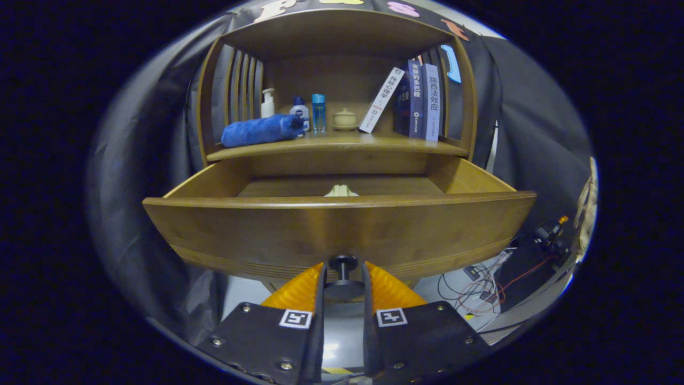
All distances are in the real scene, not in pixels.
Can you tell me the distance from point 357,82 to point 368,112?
21.9cm

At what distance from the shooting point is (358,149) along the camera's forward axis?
0.280 m

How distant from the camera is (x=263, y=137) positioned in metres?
0.297

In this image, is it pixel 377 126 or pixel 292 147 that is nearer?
pixel 292 147

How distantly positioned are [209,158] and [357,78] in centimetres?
53.9

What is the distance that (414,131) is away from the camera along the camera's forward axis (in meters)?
0.390

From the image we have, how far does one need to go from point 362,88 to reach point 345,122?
7.71 inches

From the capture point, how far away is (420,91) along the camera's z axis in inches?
12.96

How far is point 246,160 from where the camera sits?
0.387 m

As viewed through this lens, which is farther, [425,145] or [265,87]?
[265,87]

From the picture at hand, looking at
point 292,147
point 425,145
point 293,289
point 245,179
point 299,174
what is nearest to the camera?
point 293,289

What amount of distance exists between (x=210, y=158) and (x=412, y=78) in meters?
0.504

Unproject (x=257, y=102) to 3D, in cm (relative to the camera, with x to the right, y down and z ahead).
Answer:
(-28.7, -36.0, 42.9)

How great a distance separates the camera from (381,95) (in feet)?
1.227

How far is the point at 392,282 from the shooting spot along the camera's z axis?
0.337ft

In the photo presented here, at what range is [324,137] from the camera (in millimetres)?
360

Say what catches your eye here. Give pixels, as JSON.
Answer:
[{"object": "drawer", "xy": [336, 224]}]

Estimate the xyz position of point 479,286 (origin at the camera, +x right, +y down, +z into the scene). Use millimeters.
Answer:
(390, 291, 334)
